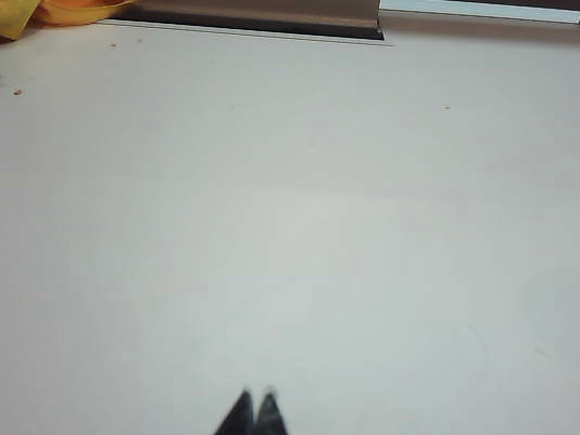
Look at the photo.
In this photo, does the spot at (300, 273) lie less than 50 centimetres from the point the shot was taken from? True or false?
True
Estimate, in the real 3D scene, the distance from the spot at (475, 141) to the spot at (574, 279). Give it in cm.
16.6 centimetres
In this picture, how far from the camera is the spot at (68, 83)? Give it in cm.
47.7 centimetres
